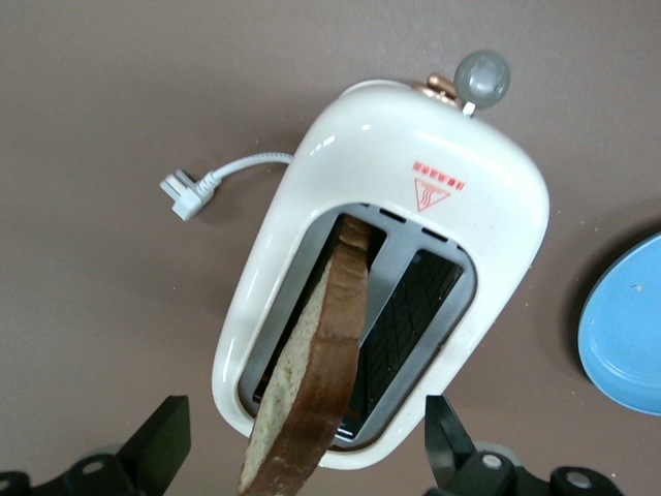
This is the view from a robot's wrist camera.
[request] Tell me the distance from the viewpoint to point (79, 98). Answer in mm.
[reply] 333
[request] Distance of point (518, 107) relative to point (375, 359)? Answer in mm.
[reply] 223
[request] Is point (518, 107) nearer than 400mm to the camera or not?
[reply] yes
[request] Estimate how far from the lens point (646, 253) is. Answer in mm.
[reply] 333
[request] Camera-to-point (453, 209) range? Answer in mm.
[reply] 178
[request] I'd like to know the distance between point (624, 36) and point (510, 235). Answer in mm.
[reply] 221
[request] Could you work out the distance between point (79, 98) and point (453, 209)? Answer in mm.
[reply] 328
